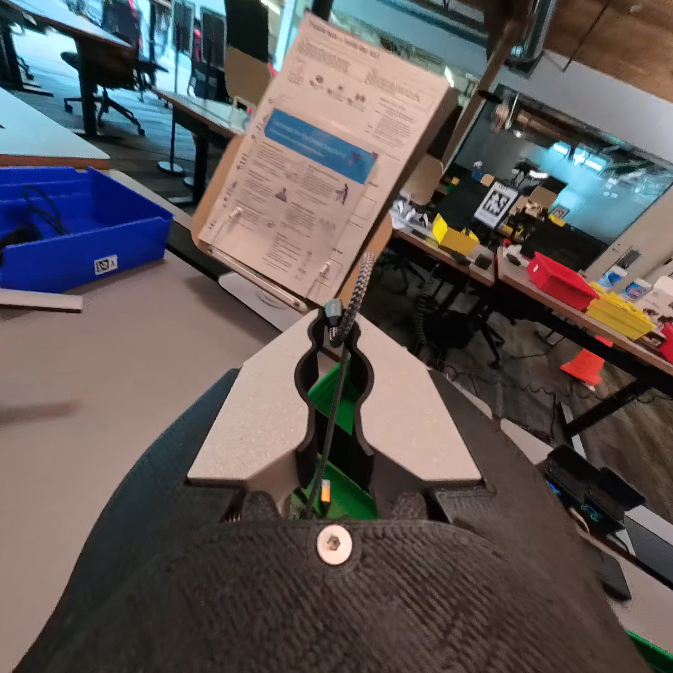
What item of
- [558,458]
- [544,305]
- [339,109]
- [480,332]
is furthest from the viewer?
[480,332]

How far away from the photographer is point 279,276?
0.534 meters

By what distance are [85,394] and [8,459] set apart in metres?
0.093

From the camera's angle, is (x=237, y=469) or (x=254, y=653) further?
(x=237, y=469)

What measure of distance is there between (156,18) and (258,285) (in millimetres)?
6021

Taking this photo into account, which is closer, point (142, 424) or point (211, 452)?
point (211, 452)

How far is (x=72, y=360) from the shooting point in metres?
0.402

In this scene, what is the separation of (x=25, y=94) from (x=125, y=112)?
82.0 centimetres

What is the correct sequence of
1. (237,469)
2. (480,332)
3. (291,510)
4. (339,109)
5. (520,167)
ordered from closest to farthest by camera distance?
(237,469) → (291,510) → (339,109) → (480,332) → (520,167)

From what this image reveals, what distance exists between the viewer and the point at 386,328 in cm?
219.2

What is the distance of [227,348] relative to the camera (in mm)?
524

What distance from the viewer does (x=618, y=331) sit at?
1.519m

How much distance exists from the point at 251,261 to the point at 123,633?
545mm

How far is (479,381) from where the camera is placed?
2.148 meters

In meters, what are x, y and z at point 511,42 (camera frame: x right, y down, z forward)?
(2.723, -4.580, 4.661)

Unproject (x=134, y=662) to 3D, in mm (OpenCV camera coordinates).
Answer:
(-26, 42, 38)

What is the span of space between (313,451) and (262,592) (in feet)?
0.111

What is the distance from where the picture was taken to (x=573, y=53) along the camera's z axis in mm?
4948

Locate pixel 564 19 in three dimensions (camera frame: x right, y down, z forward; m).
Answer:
(3.365, -4.690, 4.439)

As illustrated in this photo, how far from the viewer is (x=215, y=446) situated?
7.0 centimetres

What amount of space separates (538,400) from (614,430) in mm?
738

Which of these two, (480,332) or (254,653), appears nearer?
(254,653)

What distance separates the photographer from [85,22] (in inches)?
102.95
